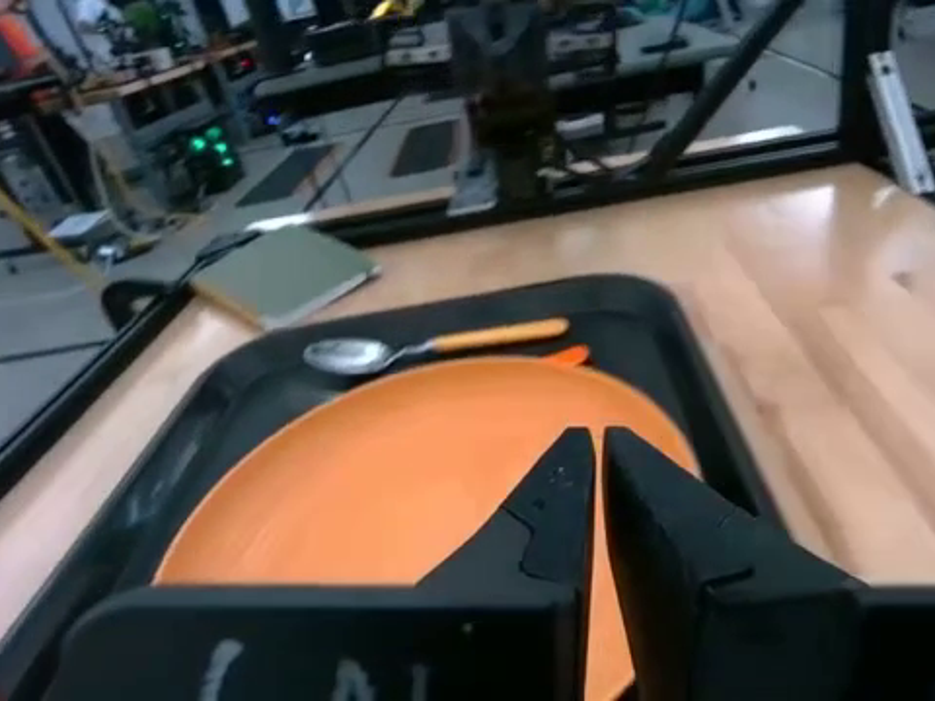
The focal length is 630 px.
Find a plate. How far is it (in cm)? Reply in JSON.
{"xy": [367, 489], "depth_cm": 34.5}
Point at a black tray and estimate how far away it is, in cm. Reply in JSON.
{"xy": [258, 388], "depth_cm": 47.2}
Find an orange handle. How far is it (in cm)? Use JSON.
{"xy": [540, 330], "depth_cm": 45.8}
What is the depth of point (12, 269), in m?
3.987
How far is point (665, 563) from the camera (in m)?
0.073
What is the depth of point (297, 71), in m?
1.043
